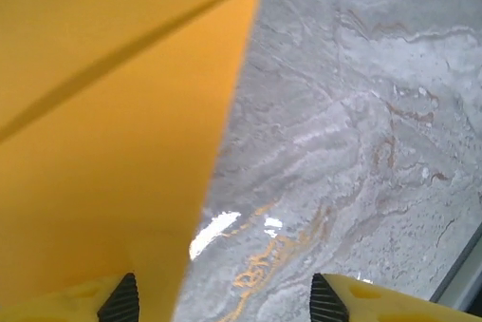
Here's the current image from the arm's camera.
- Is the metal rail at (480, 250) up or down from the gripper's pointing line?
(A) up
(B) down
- (B) down
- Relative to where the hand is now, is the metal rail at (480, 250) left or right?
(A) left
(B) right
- (B) right
